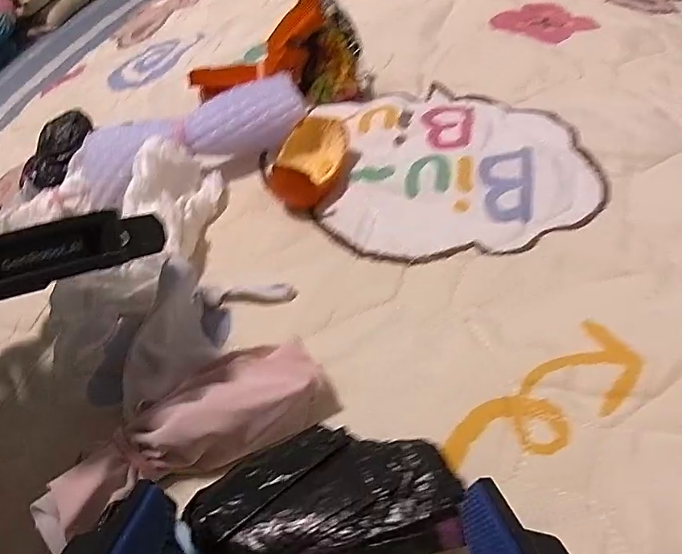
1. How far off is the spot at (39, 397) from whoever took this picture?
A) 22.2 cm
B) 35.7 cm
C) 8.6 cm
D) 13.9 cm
A) 22.2 cm
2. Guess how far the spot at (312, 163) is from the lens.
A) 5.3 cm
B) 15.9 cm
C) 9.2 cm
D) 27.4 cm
D) 27.4 cm
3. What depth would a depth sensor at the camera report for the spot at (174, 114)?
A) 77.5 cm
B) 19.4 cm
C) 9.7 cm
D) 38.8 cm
D) 38.8 cm
